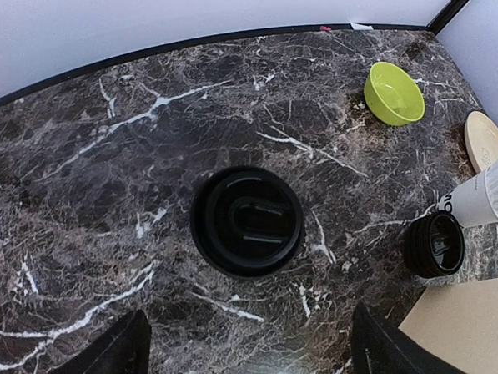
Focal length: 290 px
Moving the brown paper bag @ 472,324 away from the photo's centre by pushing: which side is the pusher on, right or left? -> Left.
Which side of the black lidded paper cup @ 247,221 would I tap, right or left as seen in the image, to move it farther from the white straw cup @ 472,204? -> Right.
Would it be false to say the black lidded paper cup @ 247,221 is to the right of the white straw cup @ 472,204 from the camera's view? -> Yes.
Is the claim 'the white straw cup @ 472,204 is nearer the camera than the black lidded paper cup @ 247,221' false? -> Yes.
